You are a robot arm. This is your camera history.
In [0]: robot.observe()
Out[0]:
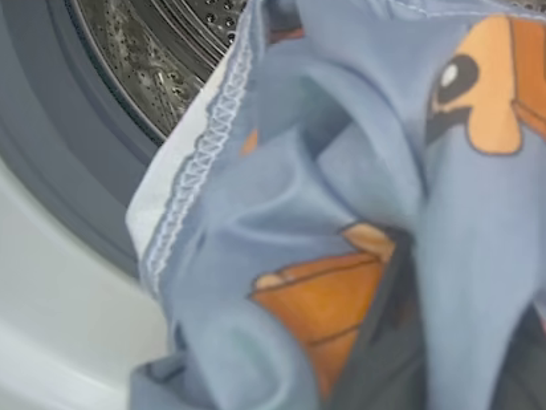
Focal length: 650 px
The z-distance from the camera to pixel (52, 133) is 28.3 cm.
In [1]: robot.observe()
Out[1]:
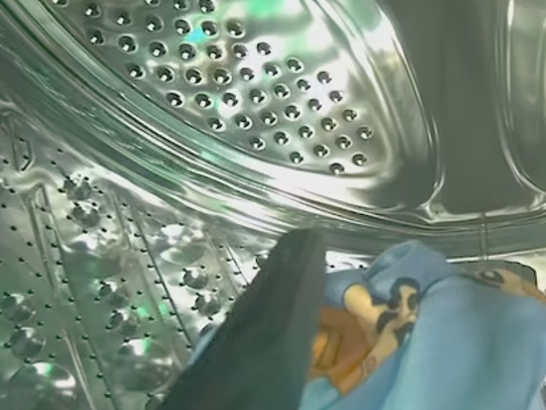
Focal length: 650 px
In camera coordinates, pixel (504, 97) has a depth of 29.7 cm.
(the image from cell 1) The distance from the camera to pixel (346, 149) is 33.9 cm.
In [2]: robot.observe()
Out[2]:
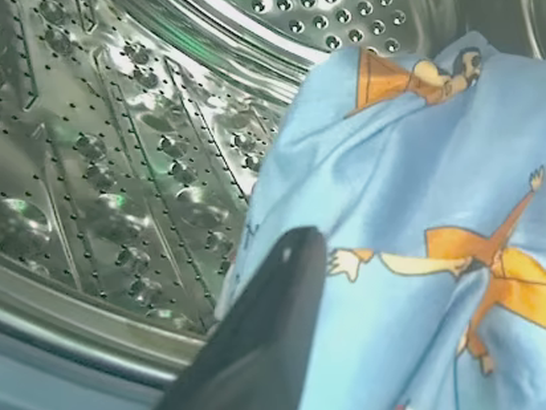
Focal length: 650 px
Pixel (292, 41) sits 35.3 cm from the camera.
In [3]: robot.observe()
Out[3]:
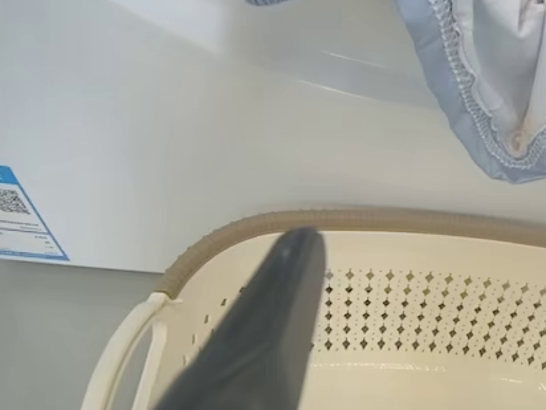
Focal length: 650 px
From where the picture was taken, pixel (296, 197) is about 37.1 cm away.
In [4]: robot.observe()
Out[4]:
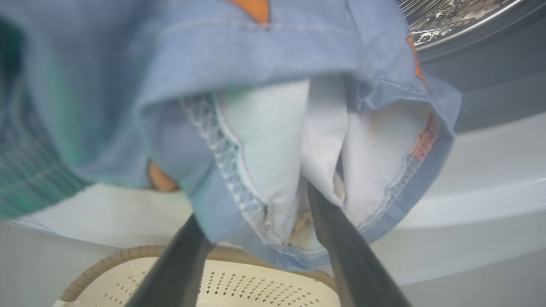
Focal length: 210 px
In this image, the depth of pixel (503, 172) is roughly 12.8 cm.
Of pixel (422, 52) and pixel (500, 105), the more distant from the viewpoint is pixel (422, 52).
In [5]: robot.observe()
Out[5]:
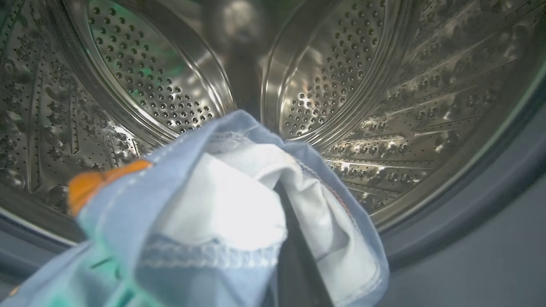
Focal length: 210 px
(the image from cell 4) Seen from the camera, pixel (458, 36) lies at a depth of 11.4 cm.
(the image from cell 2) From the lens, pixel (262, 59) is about 35.8 cm away.
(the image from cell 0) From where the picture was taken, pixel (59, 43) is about 28.1 cm away.
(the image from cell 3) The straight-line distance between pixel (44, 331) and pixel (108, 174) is 14.9 cm.
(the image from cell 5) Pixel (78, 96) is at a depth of 23.3 cm.
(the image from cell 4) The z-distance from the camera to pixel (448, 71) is 11.1 cm.
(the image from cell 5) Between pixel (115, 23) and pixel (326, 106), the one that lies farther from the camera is pixel (326, 106).
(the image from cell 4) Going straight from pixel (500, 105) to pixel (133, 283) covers 31.8 cm.
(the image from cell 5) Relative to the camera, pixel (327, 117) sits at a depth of 33.3 cm.
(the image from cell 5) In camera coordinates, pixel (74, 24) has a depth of 22.6 cm.
